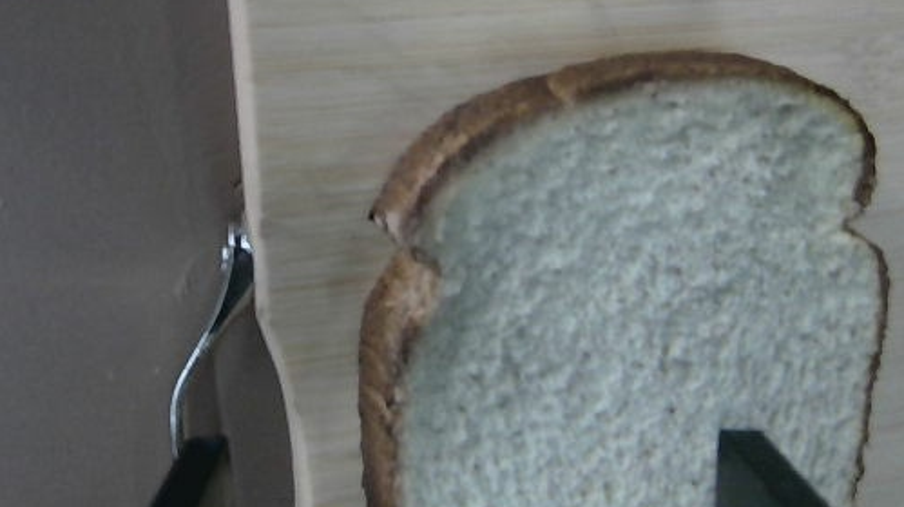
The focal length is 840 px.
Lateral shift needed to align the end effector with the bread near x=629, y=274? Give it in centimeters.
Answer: 2.9 right
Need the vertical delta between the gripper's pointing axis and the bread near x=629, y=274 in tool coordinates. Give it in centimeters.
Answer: 3.7 up
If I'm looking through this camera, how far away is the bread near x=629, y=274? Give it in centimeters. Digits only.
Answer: 15.4
